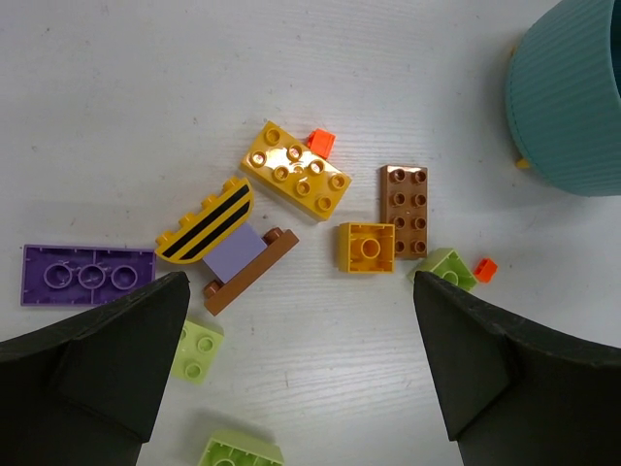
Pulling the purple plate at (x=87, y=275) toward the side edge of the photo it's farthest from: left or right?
right
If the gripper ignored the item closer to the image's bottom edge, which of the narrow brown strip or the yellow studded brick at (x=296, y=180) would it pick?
the yellow studded brick
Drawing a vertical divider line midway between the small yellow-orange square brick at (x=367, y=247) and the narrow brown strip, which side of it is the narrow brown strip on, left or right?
left
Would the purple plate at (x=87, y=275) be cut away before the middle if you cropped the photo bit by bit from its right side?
no
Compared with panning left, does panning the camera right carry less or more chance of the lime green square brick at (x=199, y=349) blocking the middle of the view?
less
